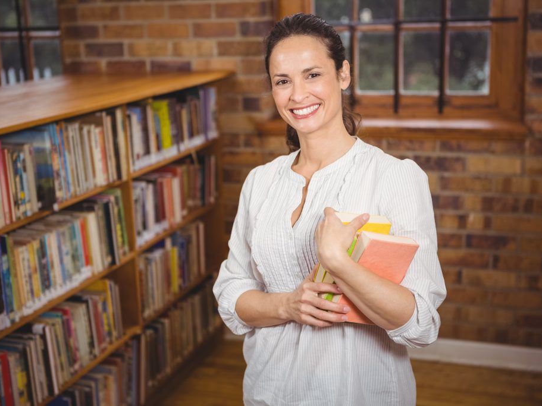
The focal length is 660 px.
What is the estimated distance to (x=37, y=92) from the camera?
2.67 meters

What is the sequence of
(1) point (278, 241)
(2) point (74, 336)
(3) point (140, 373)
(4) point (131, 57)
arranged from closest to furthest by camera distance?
(1) point (278, 241), (2) point (74, 336), (3) point (140, 373), (4) point (131, 57)

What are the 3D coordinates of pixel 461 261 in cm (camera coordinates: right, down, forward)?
(93, 29, 322)

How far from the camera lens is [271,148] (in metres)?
3.36

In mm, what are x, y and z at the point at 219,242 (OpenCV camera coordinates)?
(-271, 211, 3488)

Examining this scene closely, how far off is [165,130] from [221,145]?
0.52m

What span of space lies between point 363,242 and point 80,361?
5.09ft

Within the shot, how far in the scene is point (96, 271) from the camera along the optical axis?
2492mm

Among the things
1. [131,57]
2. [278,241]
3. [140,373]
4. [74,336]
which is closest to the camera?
[278,241]

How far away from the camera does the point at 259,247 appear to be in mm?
1577

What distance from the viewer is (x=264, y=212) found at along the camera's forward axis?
1606mm

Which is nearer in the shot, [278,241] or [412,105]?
[278,241]

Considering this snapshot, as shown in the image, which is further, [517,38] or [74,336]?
[517,38]

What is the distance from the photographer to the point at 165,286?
3.02 meters

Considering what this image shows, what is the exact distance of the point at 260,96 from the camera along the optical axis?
3.30 metres

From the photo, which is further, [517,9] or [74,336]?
[517,9]

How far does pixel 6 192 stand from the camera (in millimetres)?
2006

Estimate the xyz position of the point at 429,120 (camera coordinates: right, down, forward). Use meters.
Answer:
(0.77, -0.40, 3.19)

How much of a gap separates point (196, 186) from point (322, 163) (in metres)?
1.71

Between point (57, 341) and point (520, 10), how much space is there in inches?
95.1

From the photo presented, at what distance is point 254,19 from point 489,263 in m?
1.63

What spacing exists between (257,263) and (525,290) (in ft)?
6.65

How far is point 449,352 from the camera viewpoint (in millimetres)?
3333
